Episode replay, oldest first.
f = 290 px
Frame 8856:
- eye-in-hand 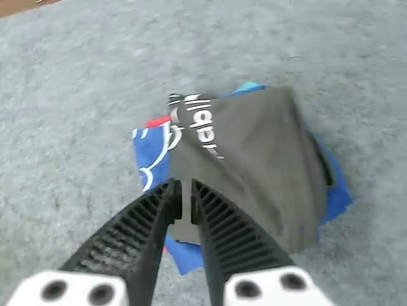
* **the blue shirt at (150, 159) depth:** 30.7 centimetres
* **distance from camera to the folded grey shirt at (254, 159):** 25.4 centimetres
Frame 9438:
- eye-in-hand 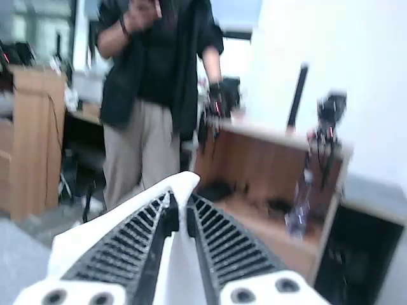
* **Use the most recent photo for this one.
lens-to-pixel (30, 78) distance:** 143.7 centimetres
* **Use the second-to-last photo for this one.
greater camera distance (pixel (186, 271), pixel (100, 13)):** pixel (100, 13)
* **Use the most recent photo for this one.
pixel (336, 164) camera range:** 89.9 centimetres
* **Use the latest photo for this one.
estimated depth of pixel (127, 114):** 98.3 centimetres
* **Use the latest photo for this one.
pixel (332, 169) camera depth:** 90.8 centimetres
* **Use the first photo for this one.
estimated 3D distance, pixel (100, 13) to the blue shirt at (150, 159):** 23.1 centimetres
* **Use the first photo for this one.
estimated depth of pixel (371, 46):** 34.2 centimetres
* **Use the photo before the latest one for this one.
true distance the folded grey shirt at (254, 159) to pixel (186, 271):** 12.4 centimetres
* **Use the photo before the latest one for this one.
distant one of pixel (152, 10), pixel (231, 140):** pixel (152, 10)
